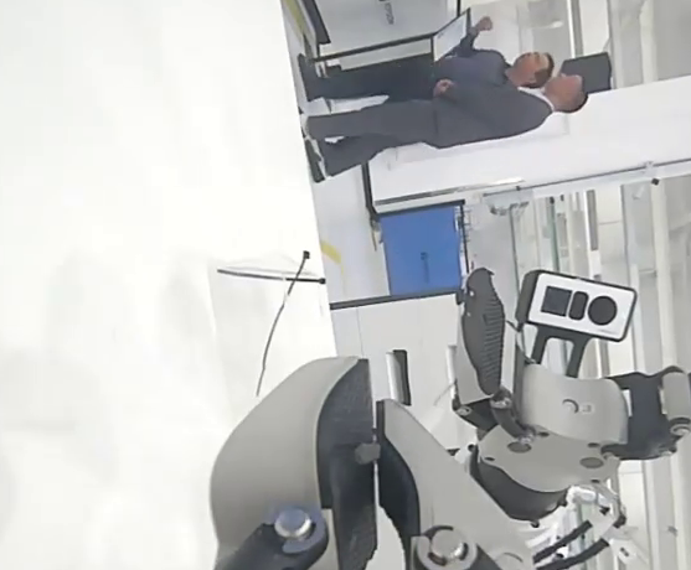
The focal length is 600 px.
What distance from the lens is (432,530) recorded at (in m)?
0.09

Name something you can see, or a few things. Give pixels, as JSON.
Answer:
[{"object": "zip tie", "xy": [283, 316]}]

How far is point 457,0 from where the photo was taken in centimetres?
376.2

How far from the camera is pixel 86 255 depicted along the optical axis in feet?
0.76

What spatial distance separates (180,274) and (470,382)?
16.6 cm

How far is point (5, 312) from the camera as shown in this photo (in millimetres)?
183

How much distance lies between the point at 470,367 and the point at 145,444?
0.479 ft

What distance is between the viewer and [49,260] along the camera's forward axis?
0.21m

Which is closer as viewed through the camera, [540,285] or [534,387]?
[534,387]

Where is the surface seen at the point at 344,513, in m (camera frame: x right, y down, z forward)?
(0.000, 0.044, 0.104)

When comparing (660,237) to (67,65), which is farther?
(660,237)

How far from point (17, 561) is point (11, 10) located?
187 millimetres

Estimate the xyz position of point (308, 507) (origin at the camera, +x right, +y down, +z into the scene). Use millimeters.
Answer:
(-6, 37, 90)

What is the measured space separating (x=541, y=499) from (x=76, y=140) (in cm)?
27.8

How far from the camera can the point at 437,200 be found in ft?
10.70

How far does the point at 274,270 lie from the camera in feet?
1.65

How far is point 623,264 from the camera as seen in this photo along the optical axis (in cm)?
402.1

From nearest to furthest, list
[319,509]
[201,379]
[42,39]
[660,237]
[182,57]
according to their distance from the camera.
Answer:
[319,509]
[42,39]
[201,379]
[182,57]
[660,237]
